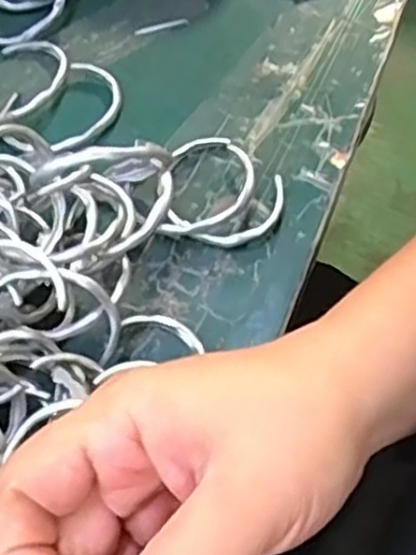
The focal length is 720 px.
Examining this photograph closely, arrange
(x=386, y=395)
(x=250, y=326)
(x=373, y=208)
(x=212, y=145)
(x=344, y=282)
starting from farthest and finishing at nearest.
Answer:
(x=373, y=208) > (x=344, y=282) > (x=212, y=145) > (x=250, y=326) > (x=386, y=395)

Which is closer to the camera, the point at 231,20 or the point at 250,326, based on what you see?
the point at 250,326

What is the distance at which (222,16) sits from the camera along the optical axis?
0.417 metres

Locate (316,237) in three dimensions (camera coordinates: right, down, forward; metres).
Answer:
(0.053, -0.020, 0.349)

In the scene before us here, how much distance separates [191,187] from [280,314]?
8.2 centimetres

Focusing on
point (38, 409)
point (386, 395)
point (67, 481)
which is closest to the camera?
point (67, 481)

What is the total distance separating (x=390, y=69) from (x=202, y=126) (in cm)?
93.0

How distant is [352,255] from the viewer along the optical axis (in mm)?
1108

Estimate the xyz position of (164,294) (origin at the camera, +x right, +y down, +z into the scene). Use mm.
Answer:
(-20, 7, 341)

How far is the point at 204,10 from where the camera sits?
0.419m

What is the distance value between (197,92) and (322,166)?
0.282ft

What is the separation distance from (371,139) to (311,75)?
85.4cm

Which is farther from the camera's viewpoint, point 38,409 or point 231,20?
point 231,20

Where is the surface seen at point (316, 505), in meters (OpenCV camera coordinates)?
(0.030, 0.061, 0.202)

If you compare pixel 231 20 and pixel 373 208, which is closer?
pixel 231 20

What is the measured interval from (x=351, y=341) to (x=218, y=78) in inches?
8.54

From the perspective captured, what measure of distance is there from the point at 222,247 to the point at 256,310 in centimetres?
3.6

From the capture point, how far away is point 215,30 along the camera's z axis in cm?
41.3

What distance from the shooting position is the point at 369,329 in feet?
0.775

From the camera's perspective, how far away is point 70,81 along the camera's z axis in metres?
0.405

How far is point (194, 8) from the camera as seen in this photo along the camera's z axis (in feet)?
1.378

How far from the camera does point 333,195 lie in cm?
35.9

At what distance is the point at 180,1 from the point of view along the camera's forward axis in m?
0.424
